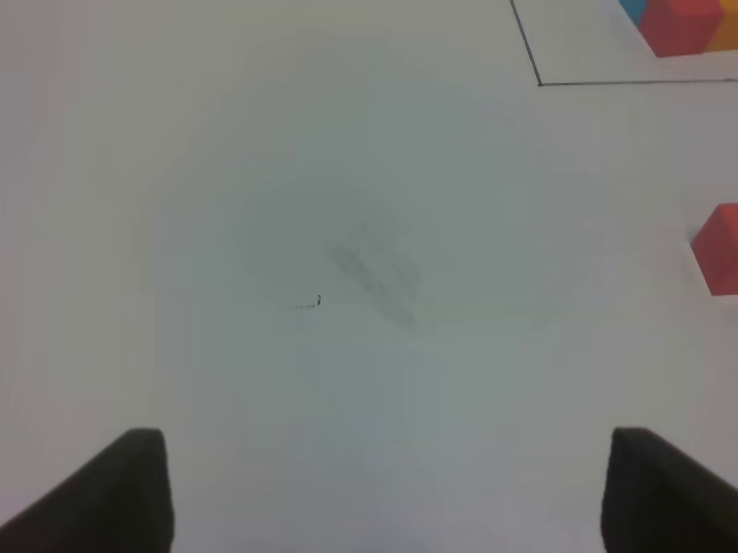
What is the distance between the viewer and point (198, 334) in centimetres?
38.5

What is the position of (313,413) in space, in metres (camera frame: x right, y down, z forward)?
(-0.028, 0.072, 0.361)

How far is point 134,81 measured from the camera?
1.635 feet

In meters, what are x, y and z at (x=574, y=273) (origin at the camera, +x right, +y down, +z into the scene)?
(0.124, 0.000, 0.419)

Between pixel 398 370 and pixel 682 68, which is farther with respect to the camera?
pixel 682 68

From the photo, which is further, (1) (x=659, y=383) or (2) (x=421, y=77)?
(2) (x=421, y=77)

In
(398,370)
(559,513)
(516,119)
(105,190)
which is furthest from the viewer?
(516,119)

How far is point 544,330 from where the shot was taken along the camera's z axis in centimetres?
39.6

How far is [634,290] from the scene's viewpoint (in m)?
0.415

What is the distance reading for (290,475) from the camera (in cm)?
34.2

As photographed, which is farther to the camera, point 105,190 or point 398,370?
point 105,190

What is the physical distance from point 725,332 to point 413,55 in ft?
0.942

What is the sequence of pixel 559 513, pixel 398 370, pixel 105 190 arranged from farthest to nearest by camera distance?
pixel 105 190, pixel 398 370, pixel 559 513

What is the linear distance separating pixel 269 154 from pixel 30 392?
0.665 feet

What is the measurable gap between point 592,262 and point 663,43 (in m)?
0.216

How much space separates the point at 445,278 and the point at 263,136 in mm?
162

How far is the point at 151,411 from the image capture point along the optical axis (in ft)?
1.175

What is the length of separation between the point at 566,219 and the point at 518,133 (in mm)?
78

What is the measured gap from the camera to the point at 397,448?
13.88 inches

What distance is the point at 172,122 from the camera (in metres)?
0.477

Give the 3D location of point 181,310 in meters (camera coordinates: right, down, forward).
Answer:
(-0.104, 0.021, 0.393)

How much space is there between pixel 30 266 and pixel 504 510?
11.51 inches

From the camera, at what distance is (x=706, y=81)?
52.3cm
